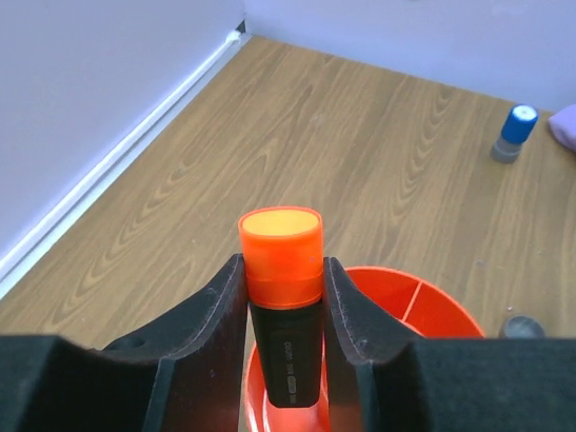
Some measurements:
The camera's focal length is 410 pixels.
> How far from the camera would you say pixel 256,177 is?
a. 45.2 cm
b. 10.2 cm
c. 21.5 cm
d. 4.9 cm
a
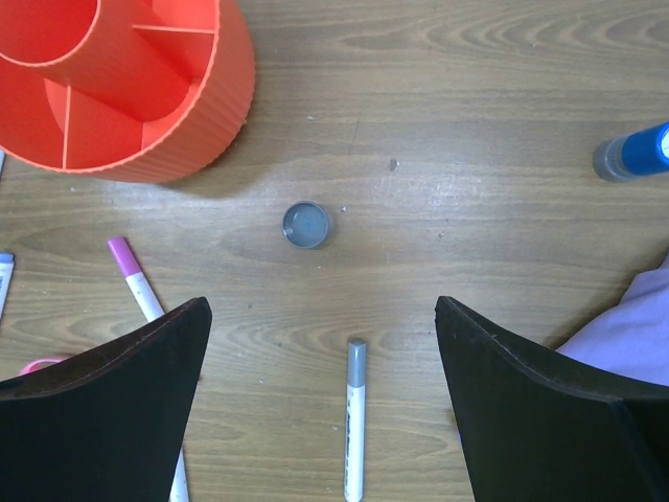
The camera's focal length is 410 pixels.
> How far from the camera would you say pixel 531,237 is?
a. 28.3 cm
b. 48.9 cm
a
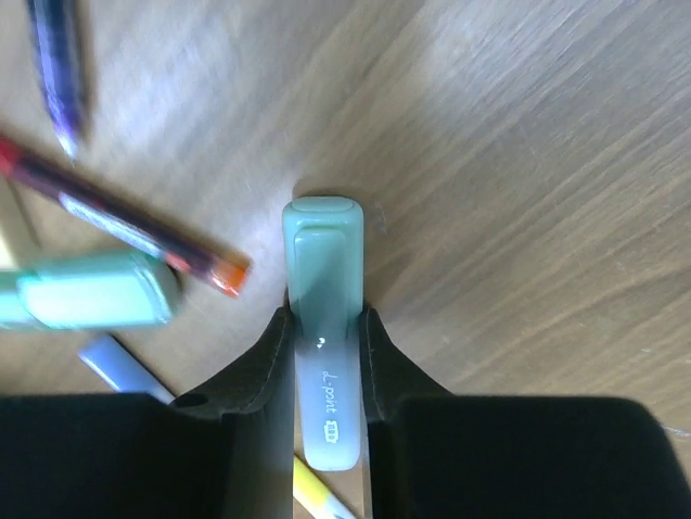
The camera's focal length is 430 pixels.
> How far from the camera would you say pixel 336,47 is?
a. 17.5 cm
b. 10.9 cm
b
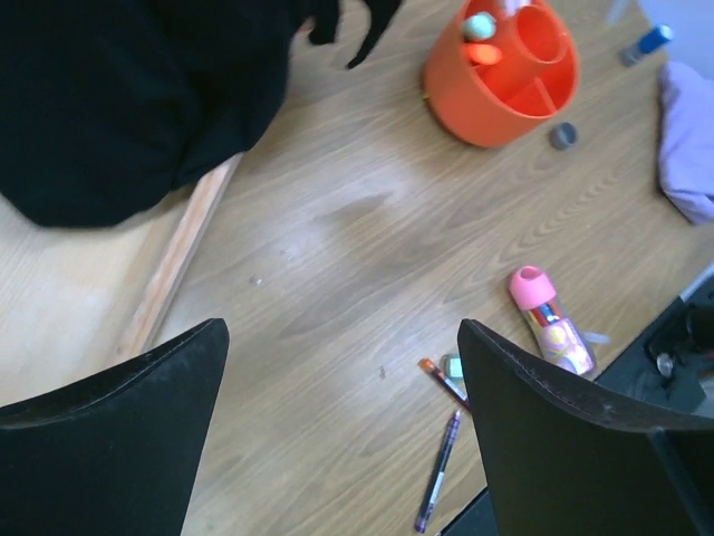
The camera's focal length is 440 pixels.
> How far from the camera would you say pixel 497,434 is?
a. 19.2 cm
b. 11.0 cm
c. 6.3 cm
b
